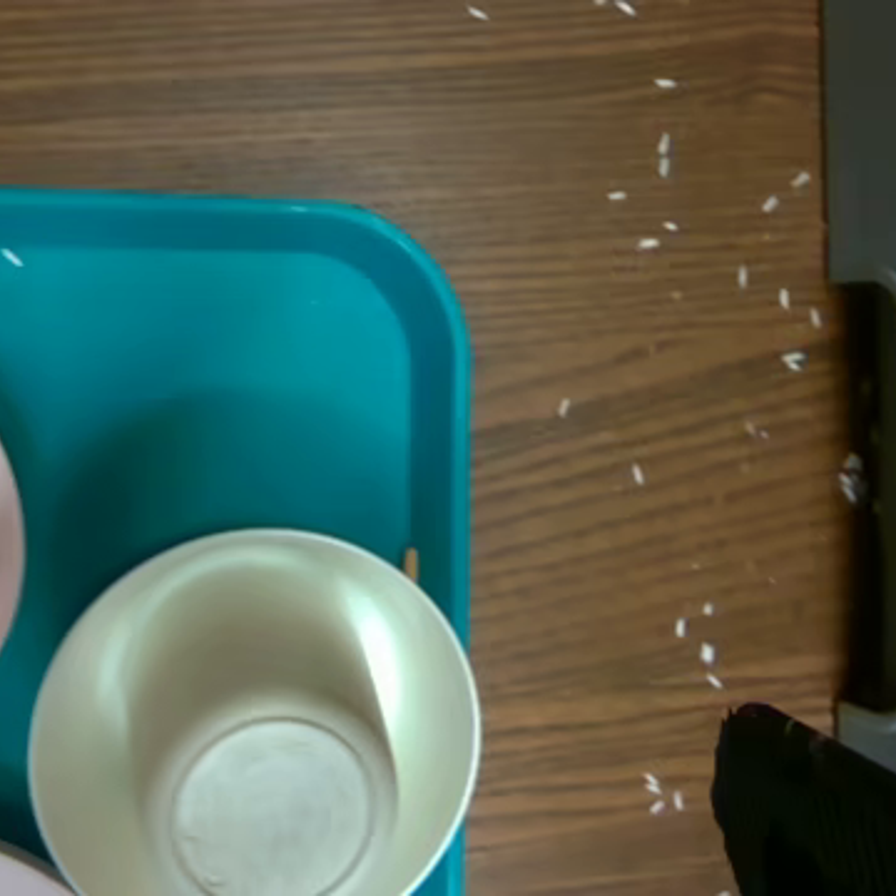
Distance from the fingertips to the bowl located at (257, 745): 0.085 meters.
